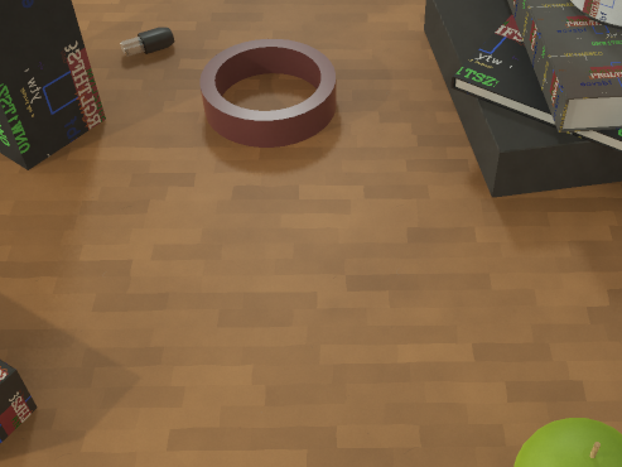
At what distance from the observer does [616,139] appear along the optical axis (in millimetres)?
504

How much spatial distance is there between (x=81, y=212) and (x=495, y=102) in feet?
0.918

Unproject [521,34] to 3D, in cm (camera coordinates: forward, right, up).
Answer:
(58.1, 14.9, 14.1)

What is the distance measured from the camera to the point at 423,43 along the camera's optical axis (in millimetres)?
668

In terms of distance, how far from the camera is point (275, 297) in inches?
19.47

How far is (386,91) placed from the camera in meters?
0.626

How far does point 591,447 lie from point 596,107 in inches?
9.09

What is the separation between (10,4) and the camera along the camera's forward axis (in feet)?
1.679

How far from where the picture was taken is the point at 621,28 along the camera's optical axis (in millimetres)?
535

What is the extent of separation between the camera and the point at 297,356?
18.29 inches

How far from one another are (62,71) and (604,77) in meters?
0.350

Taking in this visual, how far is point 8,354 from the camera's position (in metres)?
0.476

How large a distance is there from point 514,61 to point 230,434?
12.40 inches

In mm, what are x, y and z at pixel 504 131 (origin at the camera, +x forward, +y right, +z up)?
(527, 124, 66)

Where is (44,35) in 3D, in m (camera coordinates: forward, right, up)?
(0.541, -0.166, 0.123)

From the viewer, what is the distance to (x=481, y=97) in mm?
550
